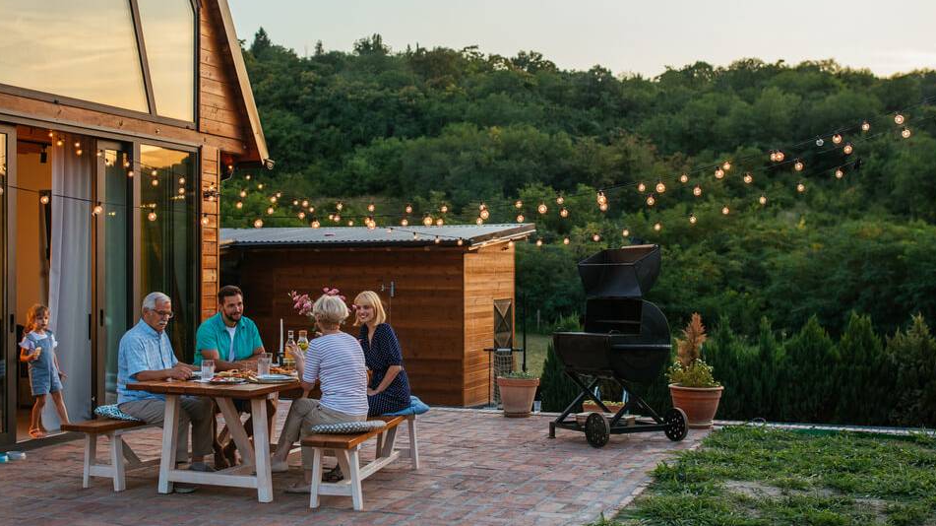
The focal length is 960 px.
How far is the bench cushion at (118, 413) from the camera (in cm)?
635.2
